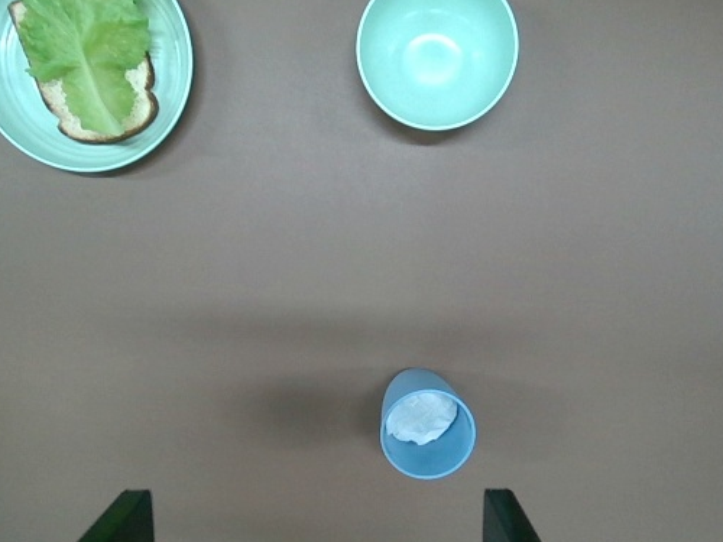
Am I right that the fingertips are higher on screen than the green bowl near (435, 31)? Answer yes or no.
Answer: No.
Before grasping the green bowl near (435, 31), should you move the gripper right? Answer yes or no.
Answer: Yes.
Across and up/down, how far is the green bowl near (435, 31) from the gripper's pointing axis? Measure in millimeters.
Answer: Move 81 mm right and 261 mm up.
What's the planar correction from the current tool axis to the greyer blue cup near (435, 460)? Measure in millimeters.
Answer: Move 83 mm right and 124 mm down.
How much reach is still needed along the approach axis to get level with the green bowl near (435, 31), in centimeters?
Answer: About 35.5 cm.
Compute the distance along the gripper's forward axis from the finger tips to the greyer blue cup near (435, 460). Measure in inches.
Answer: Looks like 13.3 in.
